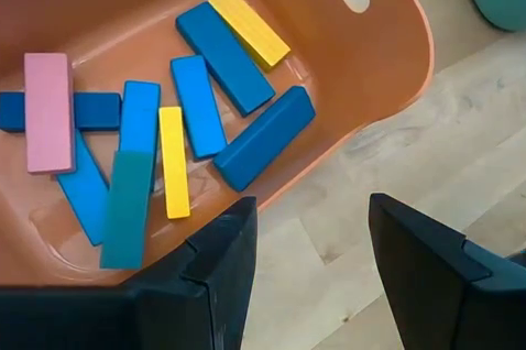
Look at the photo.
**Question:** Suppose a haze effect is added that grows stronger toward the bottom of the picture; which of the yellow block at x=267, y=47 or the blue block at x=260, y=142 looks hazier?
**Answer:** The blue block.

**Question:** If motion from the pink bar at x=47, y=67's position to the yellow block at x=267, y=47's position continued one more equal step, would it end up to the left or right of the yellow block at x=267, y=47?
**Answer:** Right.

**Question:** Reading the picture like a line of English text, which of the blue block at x=260, y=142 or the pink bar at x=47, y=67 would you reach last?
**Answer:** The blue block.

